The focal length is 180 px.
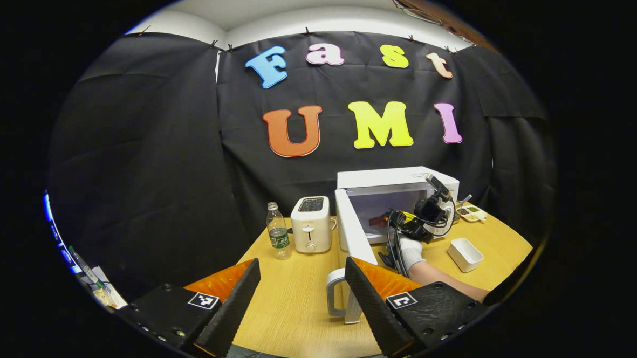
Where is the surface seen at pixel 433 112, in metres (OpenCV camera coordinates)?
(0.690, -0.448, 0.785)

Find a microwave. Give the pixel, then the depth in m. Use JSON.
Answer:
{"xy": [394, 178], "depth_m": 0.522}

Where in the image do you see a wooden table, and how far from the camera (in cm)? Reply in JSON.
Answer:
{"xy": [298, 307], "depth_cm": 29.0}

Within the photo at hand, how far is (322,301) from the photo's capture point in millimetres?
308

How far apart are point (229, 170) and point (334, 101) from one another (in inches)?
26.95

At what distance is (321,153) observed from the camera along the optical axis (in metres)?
0.854

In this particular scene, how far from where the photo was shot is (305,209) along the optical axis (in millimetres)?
555

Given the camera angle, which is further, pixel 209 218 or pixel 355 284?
pixel 209 218

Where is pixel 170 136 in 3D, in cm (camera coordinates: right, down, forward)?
(-64.1, -22.2, 52.7)

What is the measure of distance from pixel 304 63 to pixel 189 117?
0.698 metres

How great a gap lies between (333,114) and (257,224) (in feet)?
2.604

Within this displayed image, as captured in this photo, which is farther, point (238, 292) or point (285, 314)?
point (285, 314)

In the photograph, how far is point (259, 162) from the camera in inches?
32.82

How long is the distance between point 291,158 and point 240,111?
406 mm

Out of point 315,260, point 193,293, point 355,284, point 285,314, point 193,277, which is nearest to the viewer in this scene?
point 193,293

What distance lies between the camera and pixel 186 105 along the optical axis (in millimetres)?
575

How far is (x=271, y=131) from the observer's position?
2.702 feet

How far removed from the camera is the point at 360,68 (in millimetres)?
780

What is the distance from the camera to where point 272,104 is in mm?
808
